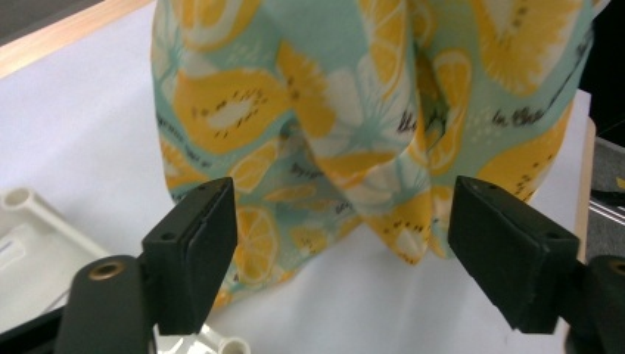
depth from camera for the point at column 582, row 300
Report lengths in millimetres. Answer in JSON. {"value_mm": 62}
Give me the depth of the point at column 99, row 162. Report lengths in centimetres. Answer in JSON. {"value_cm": 25.4}
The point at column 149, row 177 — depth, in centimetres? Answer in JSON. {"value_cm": 25.3}
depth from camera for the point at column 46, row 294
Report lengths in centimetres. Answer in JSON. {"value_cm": 19.7}
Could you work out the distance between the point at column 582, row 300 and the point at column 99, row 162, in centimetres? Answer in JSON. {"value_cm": 29.7}
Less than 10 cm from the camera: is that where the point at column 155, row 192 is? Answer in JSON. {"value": false}
